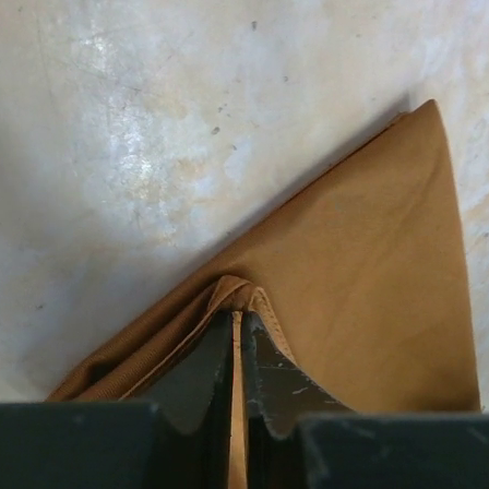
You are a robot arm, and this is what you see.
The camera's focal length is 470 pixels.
Q: how far is the cloth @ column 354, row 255 off the gripper centerline, left or right? Measure in inches.
A: Right: 1.7 inches.
Q: Suppose you drive the end effector forward by 3 inches. Would you still come up short of the cloth?
A: No.
